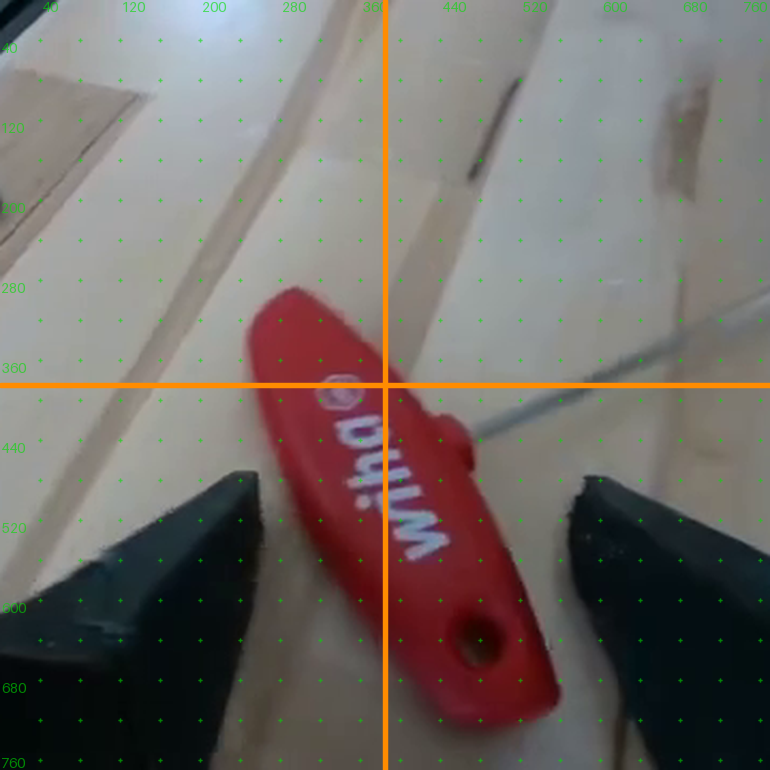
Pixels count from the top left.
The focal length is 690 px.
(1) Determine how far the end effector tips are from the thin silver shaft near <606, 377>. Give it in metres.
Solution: Estimated at 0.035 metres.
